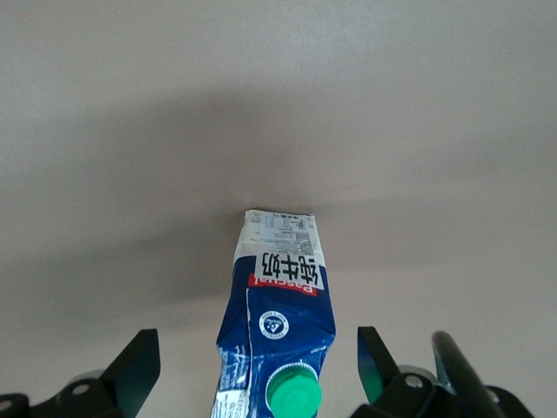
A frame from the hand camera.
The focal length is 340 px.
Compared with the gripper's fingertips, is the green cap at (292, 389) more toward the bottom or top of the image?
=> Bottom
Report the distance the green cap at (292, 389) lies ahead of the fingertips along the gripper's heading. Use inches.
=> 0.6 in
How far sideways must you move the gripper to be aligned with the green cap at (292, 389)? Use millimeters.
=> Right 18 mm
